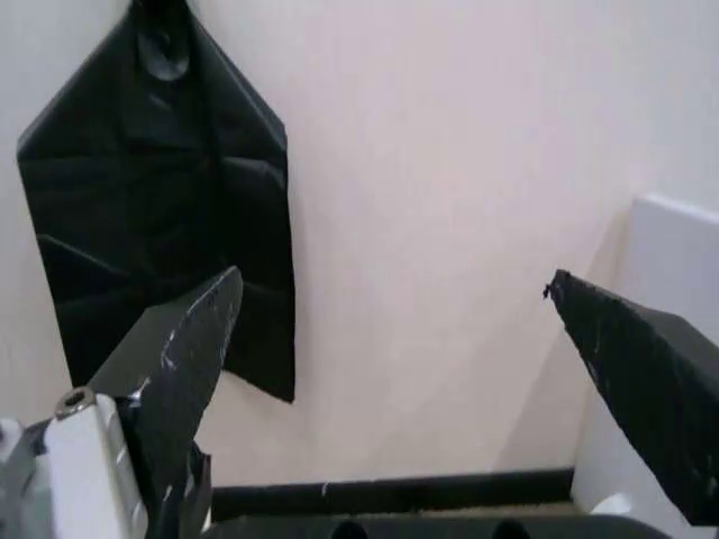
Prompt: Find the depth of the spot at <278, 355>.
Response: 47.2 centimetres

Prompt: Looking at this photo, what's the depth of the spot at <653, 293>?
Response: 49.3 centimetres

Prompt: nearer the camera? the spot at <584, 403> or the spot at <370, 109>
Response: the spot at <370, 109>

Prompt: What is the distance between the camera and the spot at <25, 271>?
Response: 47.2 centimetres

Prompt: Estimate how far the spot at <469, 293> lies from the spot at <584, 403> in the physical scene.
Response: 26.9 centimetres

